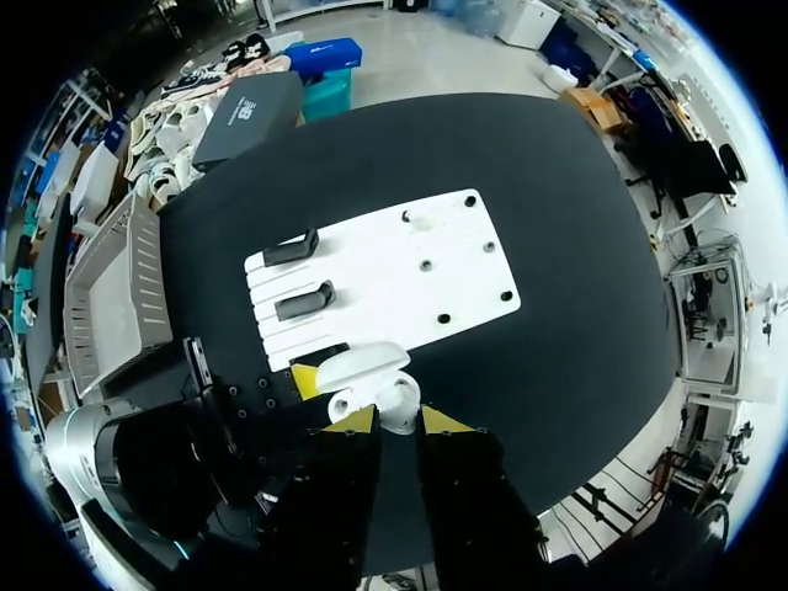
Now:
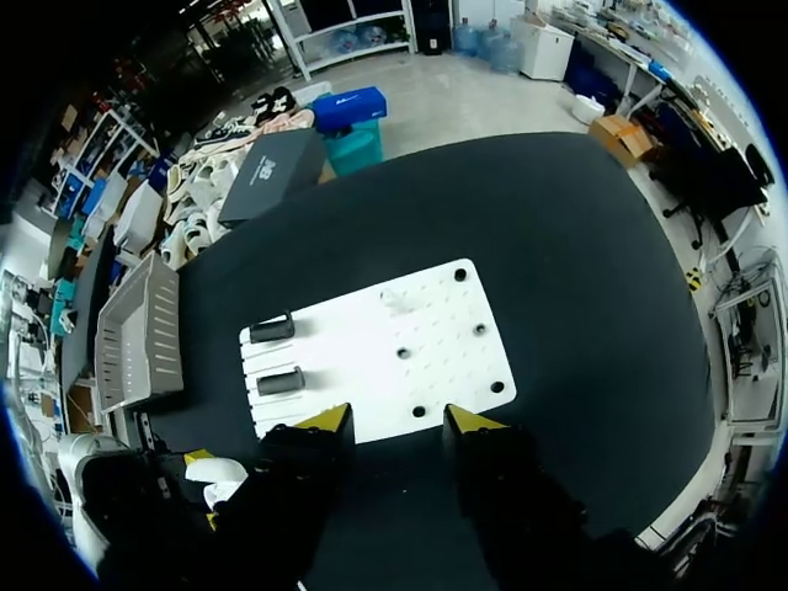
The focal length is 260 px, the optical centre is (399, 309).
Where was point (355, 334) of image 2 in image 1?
[377, 250]
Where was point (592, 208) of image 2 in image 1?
[572, 163]
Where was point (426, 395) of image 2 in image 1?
[448, 303]
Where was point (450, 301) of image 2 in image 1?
[462, 222]
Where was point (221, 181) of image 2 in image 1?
[191, 126]
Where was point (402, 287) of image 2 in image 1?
[418, 208]
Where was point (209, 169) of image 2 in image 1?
[178, 116]
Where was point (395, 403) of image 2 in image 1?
[421, 311]
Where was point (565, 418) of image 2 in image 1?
[559, 329]
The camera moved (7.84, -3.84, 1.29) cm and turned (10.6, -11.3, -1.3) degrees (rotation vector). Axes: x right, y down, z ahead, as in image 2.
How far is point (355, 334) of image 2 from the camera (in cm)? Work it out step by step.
Same point in image 1: (377, 250)
Lens distortion: small
With the camera's turn undone = (377, 250) rotated by (-10.6, 11.3, 1.3) degrees = (429, 299)
Parallax in x = 429 - 355 = 74 px
Pixels from centre = 429 - 399 = 30 px
Depth = (focal length * move right - pixels from centre * move ahead) / parallax = (260 * 7.84 - 30 * 1.29) / 74 = (2038.4 - 38.7) / 74 = 1999.7 / 74 = 27.0 cm
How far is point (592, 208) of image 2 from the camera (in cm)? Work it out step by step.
Same point in image 1: (572, 163)
Lens distortion: too large to triangulate
Depth by eye ~ 27.8 cm
